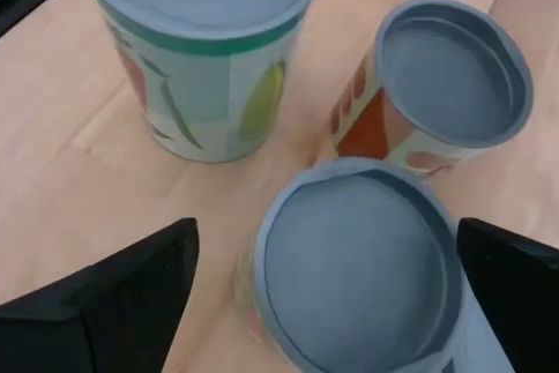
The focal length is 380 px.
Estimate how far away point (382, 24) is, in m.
0.134
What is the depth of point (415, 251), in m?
0.112
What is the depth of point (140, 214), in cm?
15.4
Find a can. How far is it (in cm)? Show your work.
Pixel: (433, 105)
Edge pixels: (365, 57), (509, 139)
Size in the image = √((509 − 365)² + (139 − 57)²) = 166 px
Real size ≈ 5.7 cm
Distance from the camera = focal length × real size / size in the image = 380 × 5.7 / 166 = 13.0 cm
